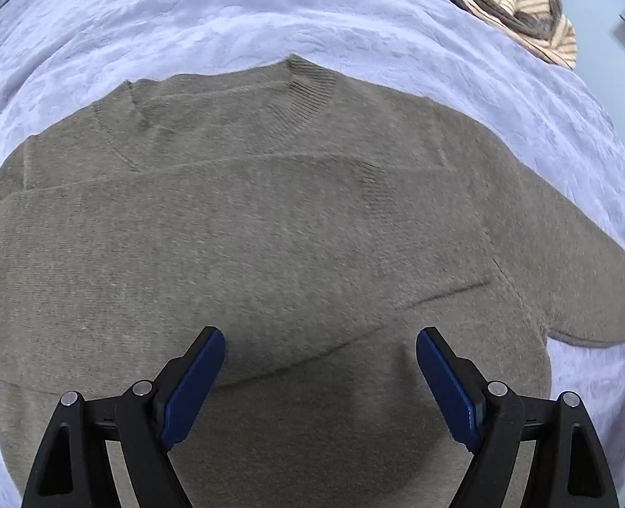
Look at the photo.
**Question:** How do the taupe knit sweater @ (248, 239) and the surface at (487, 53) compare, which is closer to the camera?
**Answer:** the taupe knit sweater @ (248, 239)

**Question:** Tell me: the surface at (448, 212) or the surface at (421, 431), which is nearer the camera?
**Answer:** the surface at (421, 431)

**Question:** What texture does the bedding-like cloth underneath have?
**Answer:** It has a wrinkled, crinkly texture.

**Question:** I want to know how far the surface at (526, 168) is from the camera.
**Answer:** 18.6 centimetres

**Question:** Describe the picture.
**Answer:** A gripper with two blue-padded black fingers is over a partly folded taupe knit sweater lying on a wrinkled pale lavender cloth.

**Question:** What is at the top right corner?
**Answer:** It is a bunched piece of striped fabric in cream and dark tones.

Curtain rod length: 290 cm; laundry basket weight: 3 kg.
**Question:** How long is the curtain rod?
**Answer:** The curtain rod is 290 cm long.

